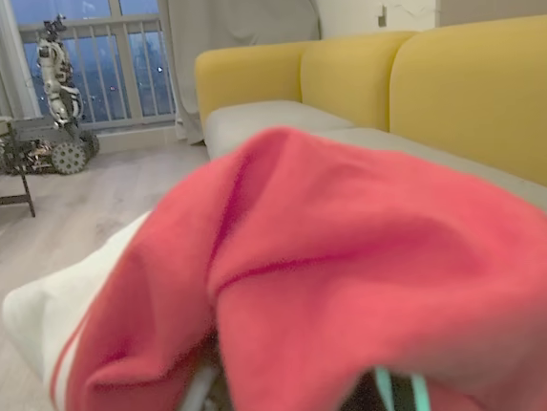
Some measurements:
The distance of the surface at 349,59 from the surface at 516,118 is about 3 feet.
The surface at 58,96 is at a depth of 10 feet.
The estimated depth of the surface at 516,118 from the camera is 4 feet.
